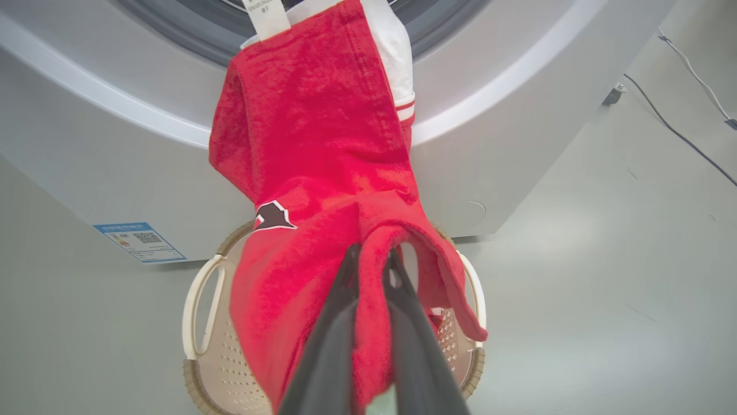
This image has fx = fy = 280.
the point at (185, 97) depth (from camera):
9 in.
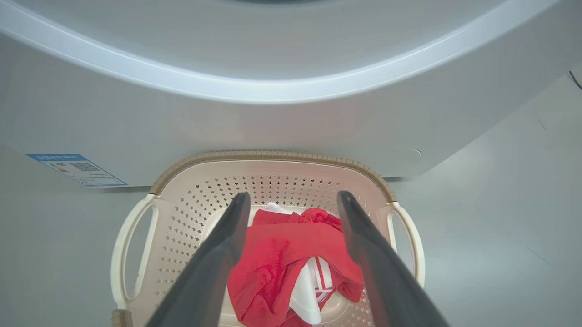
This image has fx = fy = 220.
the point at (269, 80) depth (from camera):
8 in.
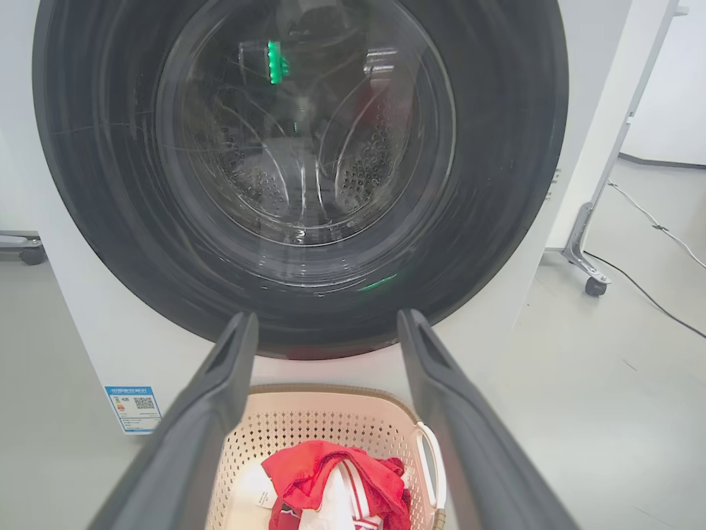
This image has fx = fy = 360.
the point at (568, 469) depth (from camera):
25 in.
